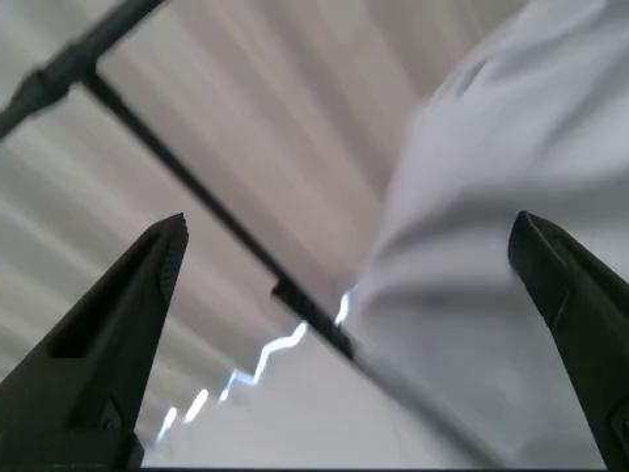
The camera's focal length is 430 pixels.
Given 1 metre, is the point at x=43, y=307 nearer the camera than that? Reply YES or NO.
NO
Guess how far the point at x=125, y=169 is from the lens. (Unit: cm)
114.5 centimetres, roughly.
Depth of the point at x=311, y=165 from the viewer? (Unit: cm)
I'd say 123.8 centimetres.
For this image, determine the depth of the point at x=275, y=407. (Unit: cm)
Its depth is about 146.8 centimetres.
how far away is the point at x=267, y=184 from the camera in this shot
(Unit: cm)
124.8 centimetres from the camera.
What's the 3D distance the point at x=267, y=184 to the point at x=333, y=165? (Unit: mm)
Around 199 millimetres.
